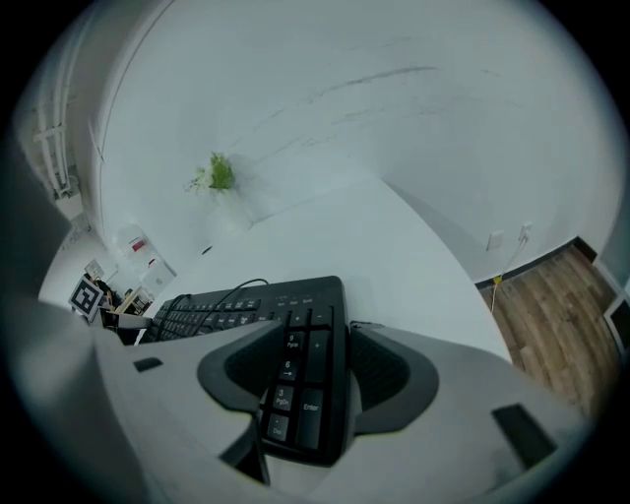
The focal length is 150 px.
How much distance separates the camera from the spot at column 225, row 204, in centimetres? 49.9 centimetres
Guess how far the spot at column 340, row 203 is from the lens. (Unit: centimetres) 38.0 centimetres
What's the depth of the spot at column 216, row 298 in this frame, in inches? 6.0 inches
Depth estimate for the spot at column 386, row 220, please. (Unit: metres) 0.235 metres
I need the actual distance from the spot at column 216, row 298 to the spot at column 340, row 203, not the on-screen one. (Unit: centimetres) 34.3 centimetres
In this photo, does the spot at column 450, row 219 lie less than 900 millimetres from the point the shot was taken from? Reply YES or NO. YES
